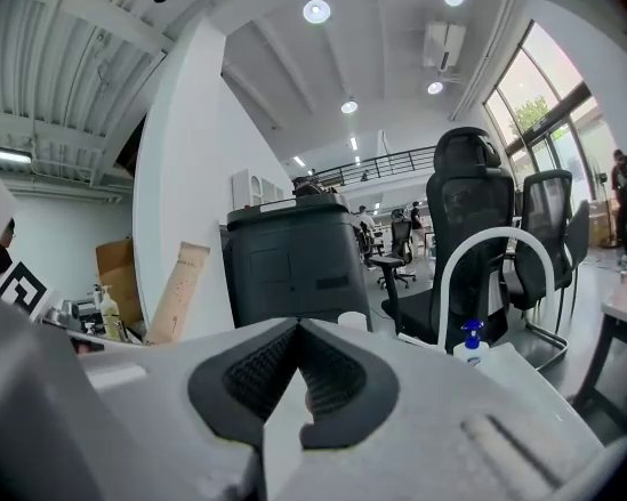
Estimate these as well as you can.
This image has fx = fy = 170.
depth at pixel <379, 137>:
16.0 ft
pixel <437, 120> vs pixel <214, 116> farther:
pixel <437, 120>
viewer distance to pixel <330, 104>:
14.4 ft
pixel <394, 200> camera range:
16.7 ft
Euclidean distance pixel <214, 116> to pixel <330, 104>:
18.6 ft
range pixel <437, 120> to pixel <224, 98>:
20.2 ft
